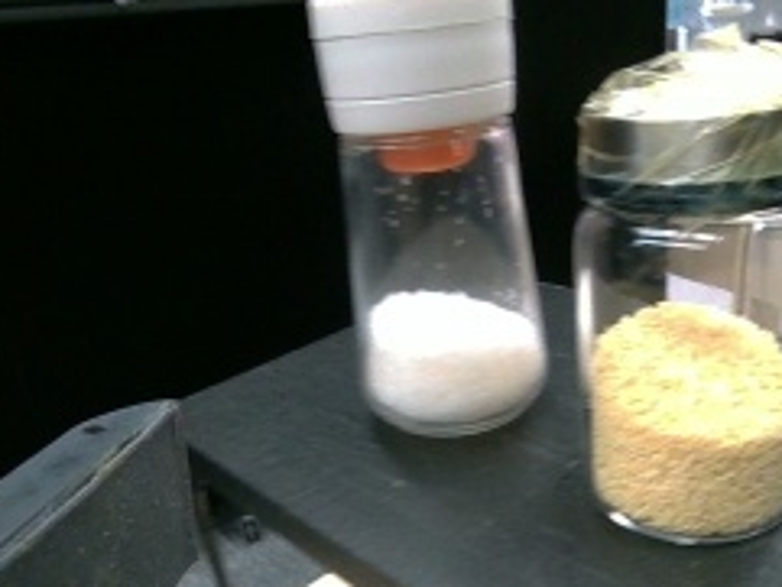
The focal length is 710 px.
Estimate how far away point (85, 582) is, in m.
0.071
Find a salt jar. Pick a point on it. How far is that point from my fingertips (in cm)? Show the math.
Where the fingertips would meet: at (515, 430), depth ≈ 11.2 cm
Salt jar: at (410, 43), depth ≈ 18.8 cm
Ahead = object depth - fingertip depth = 18.8 - 11.2 = 7.6 cm
Right of the fingertips ≈ -2.2 cm
Down from the fingertips ≈ -9.8 cm
Straight-line distance = √(ahead² + right² + down²) = √(7.6² + (-2.2)² + (-9.8)²) = 12.6 cm
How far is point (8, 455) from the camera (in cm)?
110.7
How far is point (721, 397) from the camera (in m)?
0.166
